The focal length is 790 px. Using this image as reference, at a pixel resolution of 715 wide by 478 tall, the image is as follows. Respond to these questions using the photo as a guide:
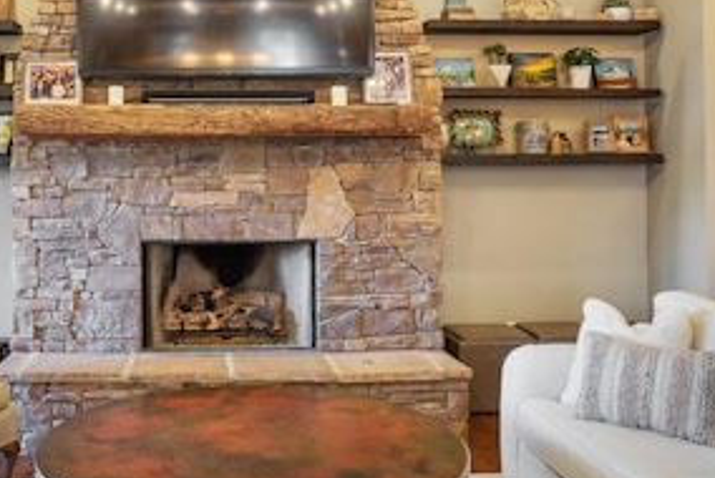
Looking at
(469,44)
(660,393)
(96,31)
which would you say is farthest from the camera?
(469,44)

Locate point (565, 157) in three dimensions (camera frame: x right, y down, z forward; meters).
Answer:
(1.20, -0.50, 4.90)

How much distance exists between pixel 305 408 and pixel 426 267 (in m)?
1.86

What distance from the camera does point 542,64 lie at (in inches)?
196

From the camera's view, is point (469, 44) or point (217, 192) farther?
point (469, 44)

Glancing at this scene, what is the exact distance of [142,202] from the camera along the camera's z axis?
4048mm

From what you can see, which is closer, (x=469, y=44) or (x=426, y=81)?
(x=426, y=81)

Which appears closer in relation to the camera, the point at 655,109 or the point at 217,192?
the point at 217,192

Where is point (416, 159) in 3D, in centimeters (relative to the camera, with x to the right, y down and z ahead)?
(30, -43, 431)

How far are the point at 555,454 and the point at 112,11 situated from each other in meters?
2.86

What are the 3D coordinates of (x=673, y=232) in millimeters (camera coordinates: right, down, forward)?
(1797, -55, 4961)

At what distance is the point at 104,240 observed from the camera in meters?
4.01

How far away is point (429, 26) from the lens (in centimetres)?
477

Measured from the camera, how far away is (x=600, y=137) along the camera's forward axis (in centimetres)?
507

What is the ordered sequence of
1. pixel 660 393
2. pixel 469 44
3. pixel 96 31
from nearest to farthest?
1. pixel 660 393
2. pixel 96 31
3. pixel 469 44

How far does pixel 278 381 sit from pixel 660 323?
1.68 meters

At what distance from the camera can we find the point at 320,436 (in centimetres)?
233

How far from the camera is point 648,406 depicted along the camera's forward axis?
2754 mm

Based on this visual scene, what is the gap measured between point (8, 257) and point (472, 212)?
2855mm

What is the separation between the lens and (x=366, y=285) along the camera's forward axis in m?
4.28

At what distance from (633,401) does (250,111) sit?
212cm

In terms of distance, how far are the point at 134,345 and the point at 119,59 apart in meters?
1.49

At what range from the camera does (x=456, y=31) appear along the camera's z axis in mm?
4872
